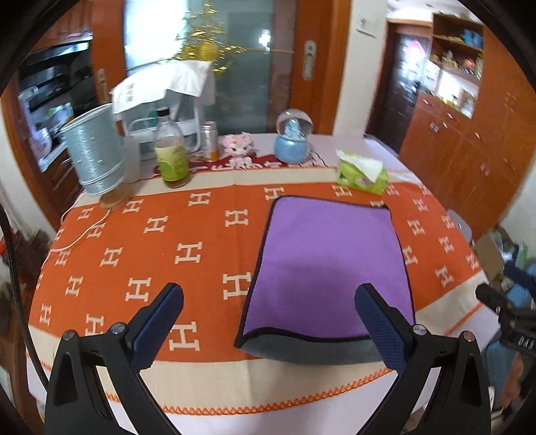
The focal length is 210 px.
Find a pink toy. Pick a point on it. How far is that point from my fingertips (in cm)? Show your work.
Where the fingertips would meet: pixel (266, 280), depth ≈ 13.1 cm
Pink toy: pixel (239, 145), depth ≈ 51.9 cm
Forward = object depth − fingertip depth = 51.9 − 13.1 = 38.8 cm
Right of the fingertips ≈ -7.4 cm
Down from the fingertips ≈ -25.2 cm
Total distance = √(forward² + right² + down²) = √(38.8² + (-7.4)² + (-25.2)²) = 46.9 cm
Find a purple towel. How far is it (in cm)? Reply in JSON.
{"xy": [322, 248], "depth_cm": 36.6}
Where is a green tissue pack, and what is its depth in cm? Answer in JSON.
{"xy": [365, 174], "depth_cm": 43.8}
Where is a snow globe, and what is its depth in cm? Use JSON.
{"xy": [294, 125], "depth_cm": 51.1}
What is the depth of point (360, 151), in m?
0.69
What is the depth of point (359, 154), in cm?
66.7
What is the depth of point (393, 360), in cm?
6.1
